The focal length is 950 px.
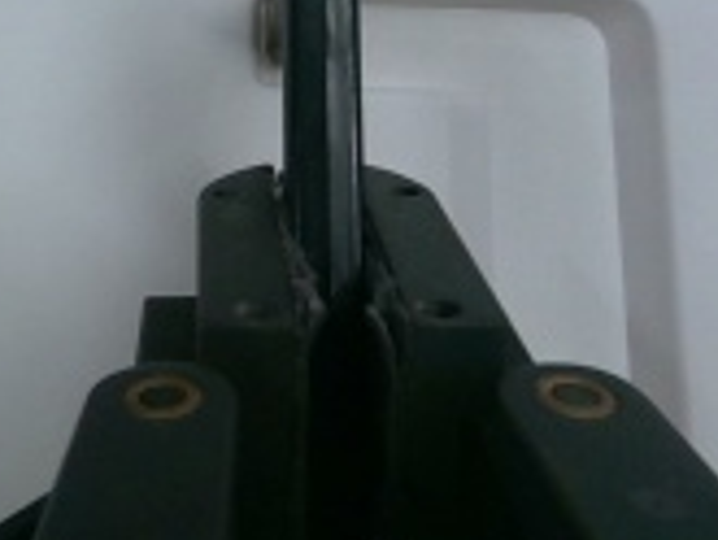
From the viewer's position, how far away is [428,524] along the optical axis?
0.266 feet

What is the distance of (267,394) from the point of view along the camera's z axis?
0.077 m

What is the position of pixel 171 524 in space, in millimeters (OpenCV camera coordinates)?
(-11, 15, 58)

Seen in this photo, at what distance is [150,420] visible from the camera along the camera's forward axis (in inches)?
2.65

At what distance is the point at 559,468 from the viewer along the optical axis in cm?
6.6

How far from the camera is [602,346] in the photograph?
0.576 feet

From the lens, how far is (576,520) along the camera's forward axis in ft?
0.201

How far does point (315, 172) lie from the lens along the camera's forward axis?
9.0cm

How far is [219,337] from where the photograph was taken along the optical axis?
0.076 metres

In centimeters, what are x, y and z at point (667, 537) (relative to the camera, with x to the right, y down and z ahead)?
(1.8, 1.5, 6.0)

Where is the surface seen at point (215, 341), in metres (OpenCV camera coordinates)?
(-0.012, 0.006, 0.076)

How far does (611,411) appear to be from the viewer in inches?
2.85
